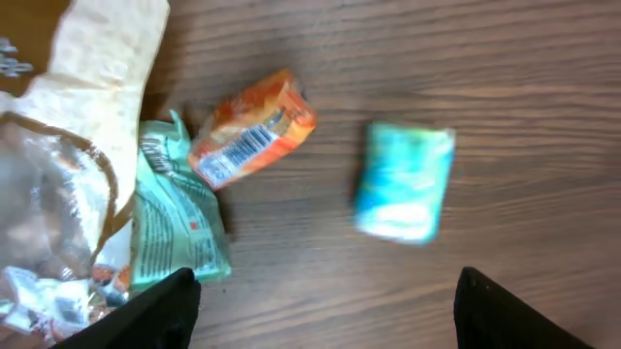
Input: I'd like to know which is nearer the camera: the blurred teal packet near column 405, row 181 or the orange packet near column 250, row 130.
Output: The orange packet
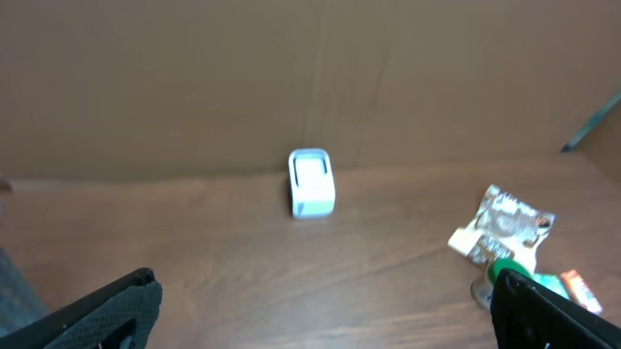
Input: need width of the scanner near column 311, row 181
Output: 9.5 centimeters
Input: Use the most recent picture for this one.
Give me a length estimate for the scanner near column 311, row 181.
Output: 15.2 centimeters
